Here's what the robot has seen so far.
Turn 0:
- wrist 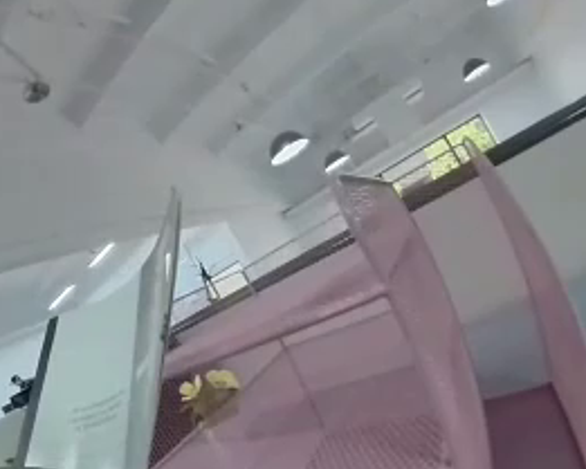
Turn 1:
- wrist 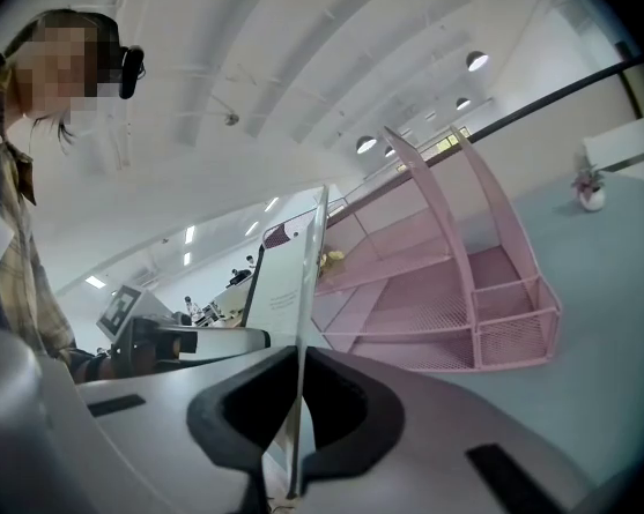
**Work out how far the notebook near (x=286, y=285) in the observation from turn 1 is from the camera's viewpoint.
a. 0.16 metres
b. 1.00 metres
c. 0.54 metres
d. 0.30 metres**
a

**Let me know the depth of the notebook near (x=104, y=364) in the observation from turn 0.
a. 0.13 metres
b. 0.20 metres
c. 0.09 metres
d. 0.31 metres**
a

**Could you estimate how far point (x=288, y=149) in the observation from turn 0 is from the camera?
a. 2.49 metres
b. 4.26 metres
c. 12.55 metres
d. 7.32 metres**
b

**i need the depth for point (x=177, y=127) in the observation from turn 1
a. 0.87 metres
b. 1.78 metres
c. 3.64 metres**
b

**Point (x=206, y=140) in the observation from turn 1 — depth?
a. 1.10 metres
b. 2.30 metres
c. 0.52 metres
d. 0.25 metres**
b

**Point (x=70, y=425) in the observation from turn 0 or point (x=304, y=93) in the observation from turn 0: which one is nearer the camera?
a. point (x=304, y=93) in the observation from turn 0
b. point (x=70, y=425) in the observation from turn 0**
b

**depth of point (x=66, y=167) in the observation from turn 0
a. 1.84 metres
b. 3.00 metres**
b

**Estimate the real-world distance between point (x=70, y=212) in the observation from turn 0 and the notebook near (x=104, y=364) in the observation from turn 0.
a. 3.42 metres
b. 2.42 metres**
a

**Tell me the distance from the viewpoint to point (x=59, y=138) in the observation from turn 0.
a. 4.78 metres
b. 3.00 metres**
b

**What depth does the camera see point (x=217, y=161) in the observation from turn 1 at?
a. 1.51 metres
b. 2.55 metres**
b

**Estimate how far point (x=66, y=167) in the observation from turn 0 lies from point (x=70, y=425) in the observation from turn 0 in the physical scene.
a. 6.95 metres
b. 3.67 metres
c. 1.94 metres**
b

